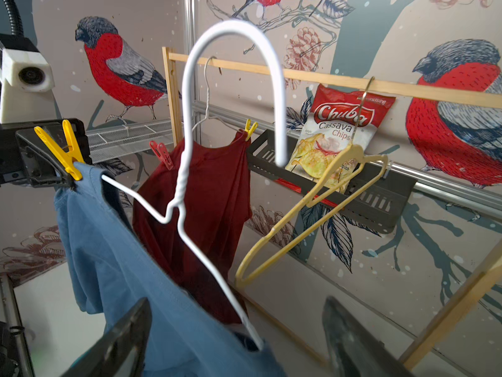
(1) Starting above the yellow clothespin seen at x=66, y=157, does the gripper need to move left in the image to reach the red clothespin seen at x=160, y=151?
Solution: No.
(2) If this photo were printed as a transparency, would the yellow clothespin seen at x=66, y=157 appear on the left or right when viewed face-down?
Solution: Right.
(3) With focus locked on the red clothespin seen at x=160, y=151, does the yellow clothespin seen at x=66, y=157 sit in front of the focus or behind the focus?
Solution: In front of the focus.
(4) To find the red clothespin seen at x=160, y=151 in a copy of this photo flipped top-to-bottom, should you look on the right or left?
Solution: Left.
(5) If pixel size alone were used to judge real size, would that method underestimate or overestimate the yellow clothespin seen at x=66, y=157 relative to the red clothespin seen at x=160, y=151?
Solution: Overestimate.
